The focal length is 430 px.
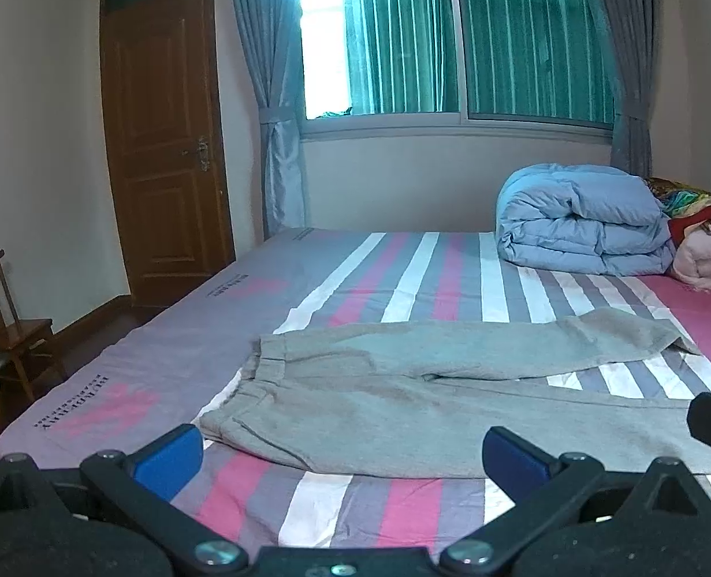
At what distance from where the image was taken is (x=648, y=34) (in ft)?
4.397

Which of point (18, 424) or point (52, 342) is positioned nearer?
point (18, 424)

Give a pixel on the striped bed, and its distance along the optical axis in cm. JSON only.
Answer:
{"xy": [332, 283], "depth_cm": 106.0}

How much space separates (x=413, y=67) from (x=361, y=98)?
30.3 centimetres

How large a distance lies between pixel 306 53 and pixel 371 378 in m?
1.864

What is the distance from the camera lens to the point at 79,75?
6.140 ft

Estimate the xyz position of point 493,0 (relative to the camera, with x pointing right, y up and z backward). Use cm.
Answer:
(66.2, 141.1, -162.9)

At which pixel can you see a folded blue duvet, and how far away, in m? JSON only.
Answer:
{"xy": [581, 225], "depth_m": 1.060}

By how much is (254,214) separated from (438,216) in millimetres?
914

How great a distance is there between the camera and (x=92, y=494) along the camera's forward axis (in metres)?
0.071

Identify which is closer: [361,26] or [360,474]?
[360,474]

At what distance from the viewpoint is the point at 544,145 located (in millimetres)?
1760

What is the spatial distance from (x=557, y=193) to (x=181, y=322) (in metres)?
1.008

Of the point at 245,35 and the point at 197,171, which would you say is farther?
the point at 197,171

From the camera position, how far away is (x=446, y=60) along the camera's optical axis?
1789mm

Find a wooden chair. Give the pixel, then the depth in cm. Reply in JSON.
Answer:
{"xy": [15, 334], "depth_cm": 144.7}

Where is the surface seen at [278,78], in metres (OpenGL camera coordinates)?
(-0.341, 0.965, -1.747)

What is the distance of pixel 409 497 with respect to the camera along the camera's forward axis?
395 millimetres

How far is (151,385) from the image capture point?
625 mm

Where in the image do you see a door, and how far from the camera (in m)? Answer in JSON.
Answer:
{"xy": [165, 150], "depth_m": 2.095}

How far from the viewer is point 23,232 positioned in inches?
66.36
